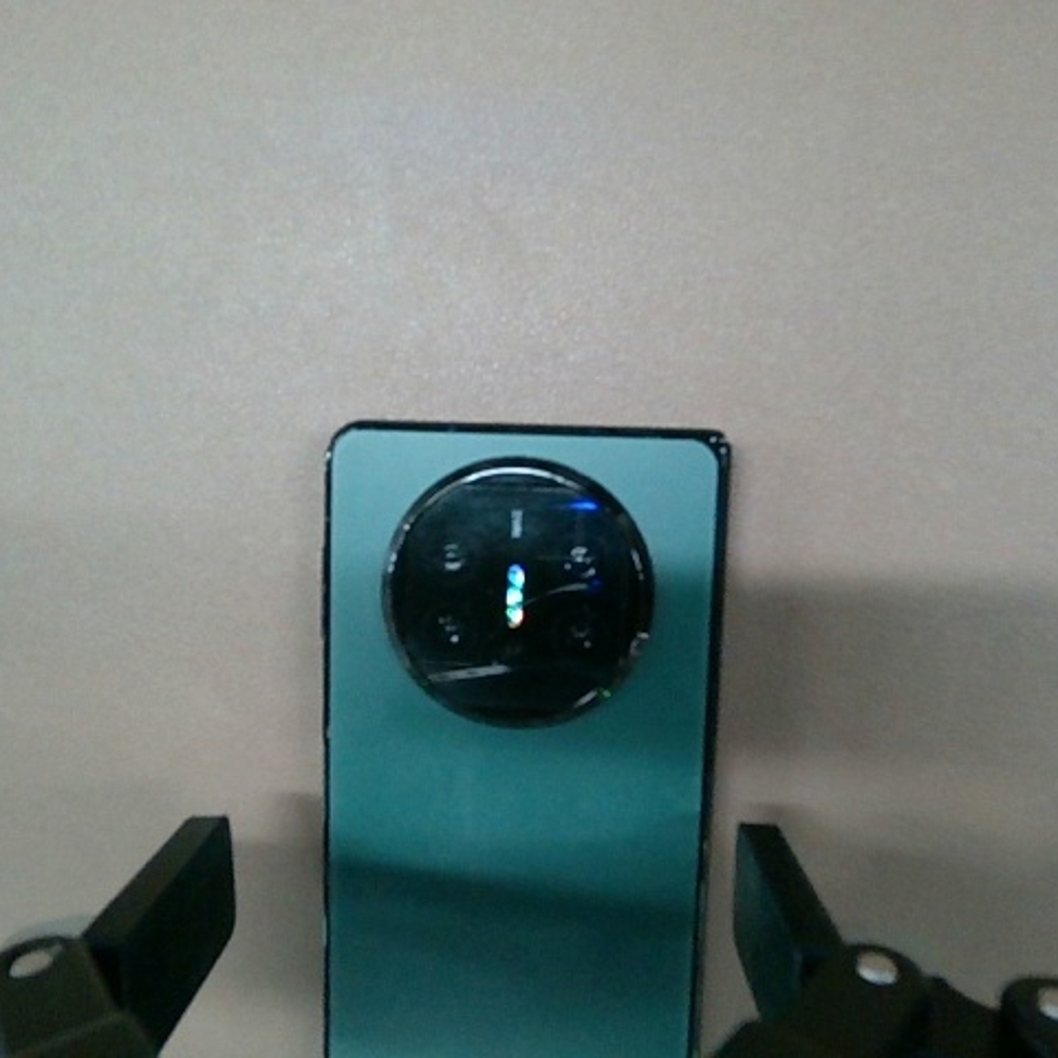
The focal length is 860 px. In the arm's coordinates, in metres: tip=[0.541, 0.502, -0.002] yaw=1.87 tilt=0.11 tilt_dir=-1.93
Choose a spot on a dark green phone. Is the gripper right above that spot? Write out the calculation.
Dark green phone: pixel (523, 752)
Going straight down, the gripper lands at: (491, 842)
Error right in the image ≈ 0.007 m
Error up in the image ≈ 0.021 m
Image right, in the arm's axes = (cos(yaw), sin(yaw)) = (cos(1.87), sin(1.87)) = (-0.295, 0.956)
Image up, in the arm's axes = (-sin(yaw), cos(yaw)) = (-0.956, -0.295)
Move = error right * image right + error up * image up = 0.007 * (-0.295, 0.956) + 0.021 * (-0.956, -0.295) = (-0.022, 0.000) m
Goal = tip + move = (0.541, 0.502) + (-0.022, 0.000) = (0.519, 0.502) m
Distance to move = sqrt((-0.022)^2 + 0.000^2) = 0.022 m
Lined up (within 0.02 m)? 0.022 >= 0.02, so no
